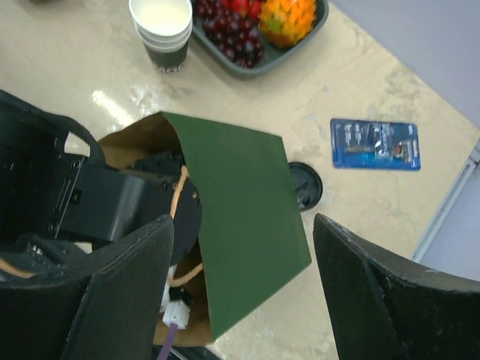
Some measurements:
<question>Does the blue packet at x=373, y=145 have a width larger than 20 cm? Yes or no?</question>
<answer>no</answer>
<question>Give me the depth of the blue packet at x=373, y=145. In cm, please. Reply in plain English.</question>
<answer>In camera coordinates, the blue packet at x=373, y=145 has a depth of 59.7 cm.</answer>
<question>What is the depth value of the loose lid at x=304, y=185 (cm)? Reply in plain English.</question>
<answer>The loose lid at x=304, y=185 is at a depth of 54.2 cm.</answer>
<question>Distance of the loose lid at x=304, y=185 relative to the blue packet at x=373, y=145 (cm)? Reply in plain English.</question>
<answer>A string stretched from the blue packet at x=373, y=145 to the loose lid at x=304, y=185 would measure 18.1 cm.</answer>
